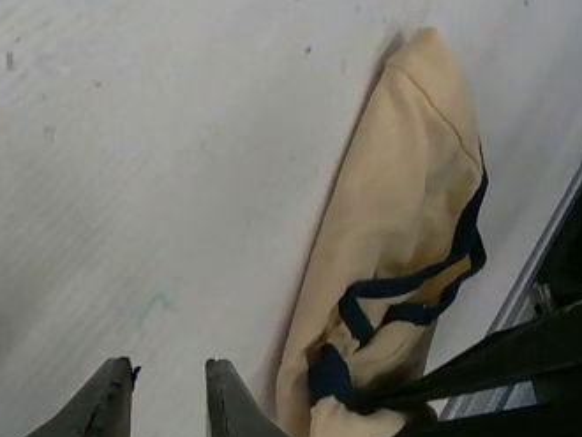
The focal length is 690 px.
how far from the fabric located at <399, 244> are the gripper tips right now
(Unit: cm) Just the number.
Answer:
14.4
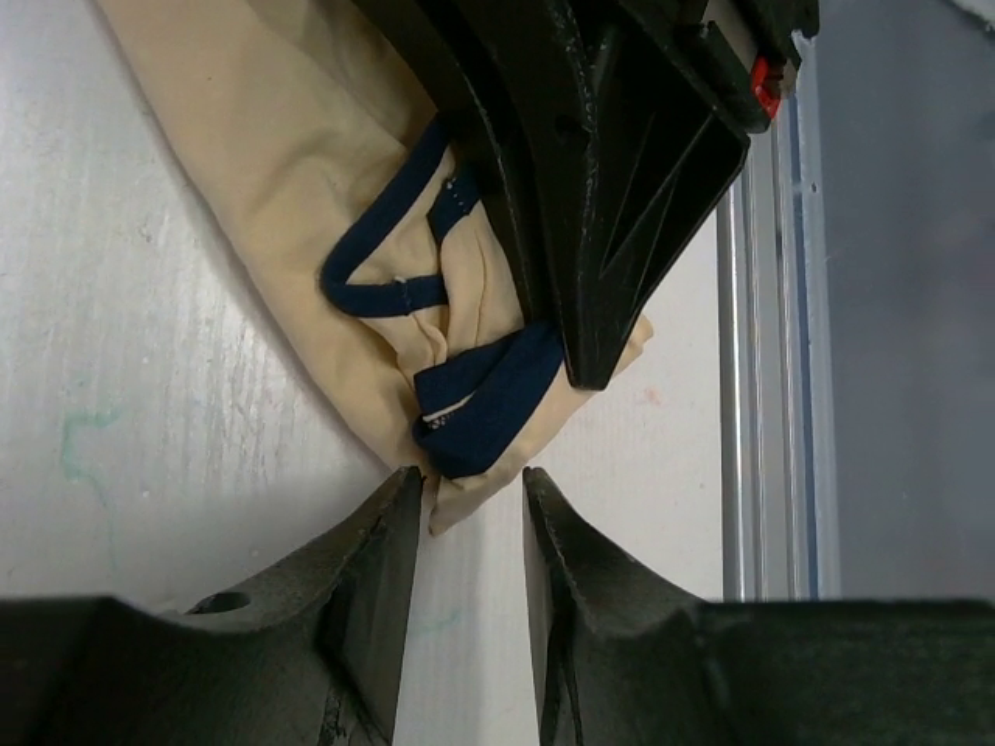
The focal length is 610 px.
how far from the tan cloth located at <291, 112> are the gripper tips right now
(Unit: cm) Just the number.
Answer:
9.5
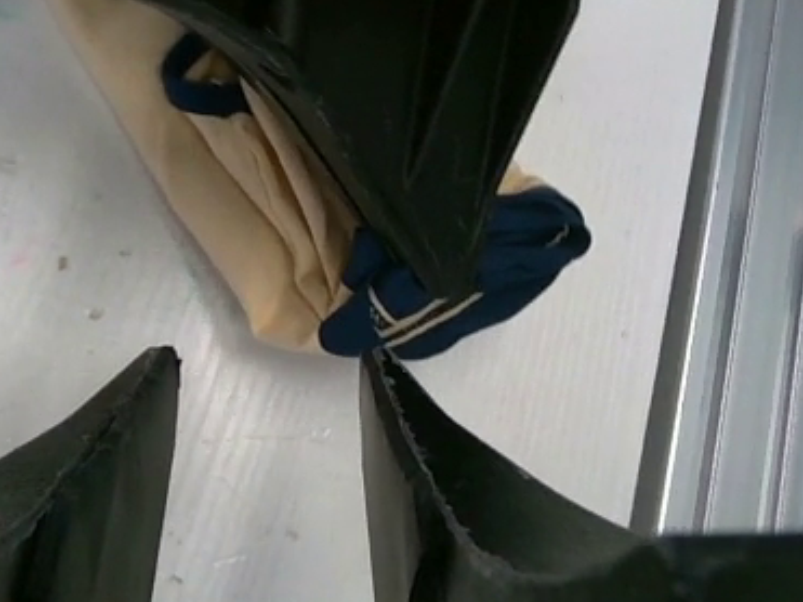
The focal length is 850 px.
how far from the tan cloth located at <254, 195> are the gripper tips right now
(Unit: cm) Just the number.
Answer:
7.8
